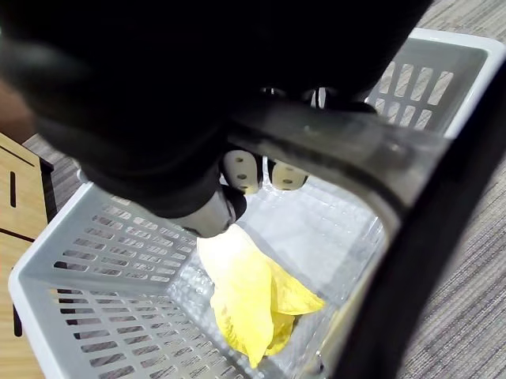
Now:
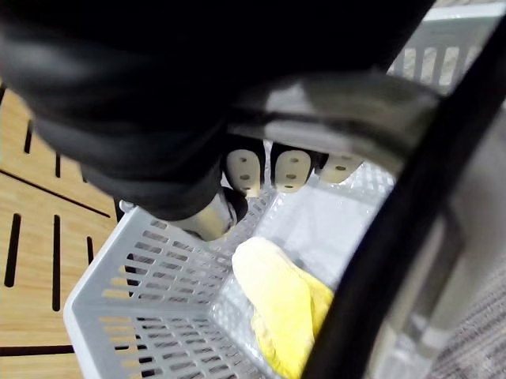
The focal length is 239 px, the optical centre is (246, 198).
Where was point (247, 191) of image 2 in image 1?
on the gripper
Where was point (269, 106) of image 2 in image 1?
moved
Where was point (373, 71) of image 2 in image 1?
on the gripper
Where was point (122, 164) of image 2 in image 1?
on the gripper
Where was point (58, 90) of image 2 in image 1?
on the gripper
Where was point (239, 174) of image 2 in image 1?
on the gripper
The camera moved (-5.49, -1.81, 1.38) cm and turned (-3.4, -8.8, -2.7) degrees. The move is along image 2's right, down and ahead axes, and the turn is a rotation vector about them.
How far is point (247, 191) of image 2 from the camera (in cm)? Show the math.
Match in image 1: it moves with the camera, so can't triangulate
Depth ≈ 11.5 cm
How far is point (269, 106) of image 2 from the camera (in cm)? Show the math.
Match in image 1: it moved, so can't triangulate
Depth ≈ 6.4 cm
